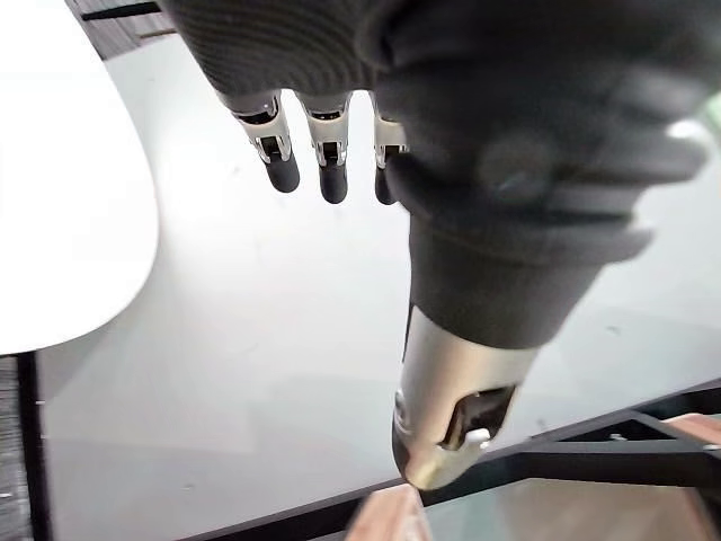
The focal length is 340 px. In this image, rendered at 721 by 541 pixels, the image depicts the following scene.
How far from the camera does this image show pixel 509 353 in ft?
0.25

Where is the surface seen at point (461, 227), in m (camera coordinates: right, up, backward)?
(0.016, 0.009, -0.060)

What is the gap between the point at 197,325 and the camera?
61.8 centimetres

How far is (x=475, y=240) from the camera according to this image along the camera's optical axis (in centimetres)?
6.0

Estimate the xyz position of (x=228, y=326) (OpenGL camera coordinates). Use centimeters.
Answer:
(-25.4, -8.2, -61.1)

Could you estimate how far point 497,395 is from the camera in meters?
0.08

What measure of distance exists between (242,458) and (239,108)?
58.1 cm

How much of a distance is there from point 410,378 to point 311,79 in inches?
3.05

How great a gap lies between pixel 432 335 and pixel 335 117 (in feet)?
0.35

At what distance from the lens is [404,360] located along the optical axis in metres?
0.10

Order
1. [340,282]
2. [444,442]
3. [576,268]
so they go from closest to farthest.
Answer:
[576,268], [444,442], [340,282]

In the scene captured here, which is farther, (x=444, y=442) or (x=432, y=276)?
(x=444, y=442)

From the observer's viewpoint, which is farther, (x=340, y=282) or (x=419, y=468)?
(x=340, y=282)

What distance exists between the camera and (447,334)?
0.08m

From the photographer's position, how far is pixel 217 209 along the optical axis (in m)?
0.68

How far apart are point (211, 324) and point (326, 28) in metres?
0.63

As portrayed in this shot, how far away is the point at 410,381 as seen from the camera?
9.4 cm

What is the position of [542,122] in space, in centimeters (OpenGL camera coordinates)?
(2.5, 2.3, -5.0)

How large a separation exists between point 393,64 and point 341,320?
1.799 ft

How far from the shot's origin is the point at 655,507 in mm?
229

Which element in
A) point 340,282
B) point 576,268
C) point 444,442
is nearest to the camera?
point 576,268

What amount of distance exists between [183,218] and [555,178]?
75.4 centimetres

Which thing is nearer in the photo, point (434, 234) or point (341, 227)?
point (434, 234)
